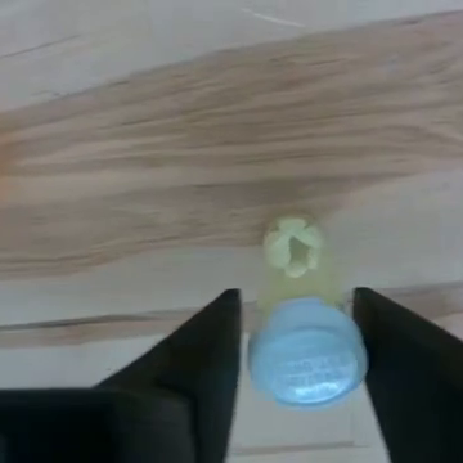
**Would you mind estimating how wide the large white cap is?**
0.9 inches

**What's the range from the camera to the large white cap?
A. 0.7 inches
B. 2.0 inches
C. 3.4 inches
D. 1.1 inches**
C.

